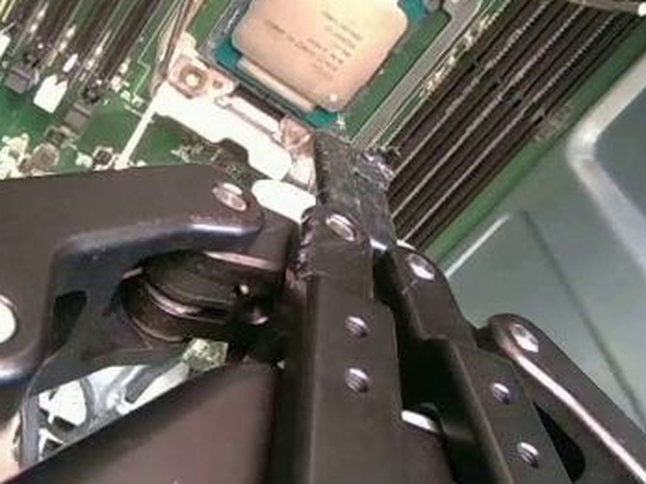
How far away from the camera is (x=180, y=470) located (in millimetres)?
68

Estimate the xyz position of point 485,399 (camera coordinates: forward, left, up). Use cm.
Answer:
(9.2, -2.0, -1.9)

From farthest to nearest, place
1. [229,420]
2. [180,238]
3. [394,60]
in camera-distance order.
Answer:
[394,60] > [180,238] > [229,420]

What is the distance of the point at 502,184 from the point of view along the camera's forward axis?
0.858ft

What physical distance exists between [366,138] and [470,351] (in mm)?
156

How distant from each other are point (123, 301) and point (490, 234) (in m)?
0.181

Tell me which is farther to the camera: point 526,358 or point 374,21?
point 374,21

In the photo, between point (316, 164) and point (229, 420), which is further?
point (316, 164)

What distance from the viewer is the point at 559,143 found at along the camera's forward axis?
10.03 inches

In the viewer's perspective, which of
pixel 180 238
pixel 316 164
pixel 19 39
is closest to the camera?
pixel 180 238

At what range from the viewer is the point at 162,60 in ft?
0.756

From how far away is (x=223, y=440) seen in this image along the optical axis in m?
0.074

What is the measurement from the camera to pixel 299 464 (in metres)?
0.067

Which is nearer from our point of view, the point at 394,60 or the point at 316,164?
the point at 316,164

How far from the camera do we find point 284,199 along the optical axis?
0.137m

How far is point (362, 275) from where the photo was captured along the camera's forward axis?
111 millimetres

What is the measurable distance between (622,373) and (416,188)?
0.099 meters

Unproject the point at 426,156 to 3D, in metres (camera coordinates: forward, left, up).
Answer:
(0.252, -0.035, 0.029)

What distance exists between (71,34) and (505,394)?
0.181m

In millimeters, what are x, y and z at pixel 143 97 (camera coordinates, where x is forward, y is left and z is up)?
(238, 59, 48)

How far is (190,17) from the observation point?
0.224 metres

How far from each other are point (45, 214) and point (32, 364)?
2.4 cm
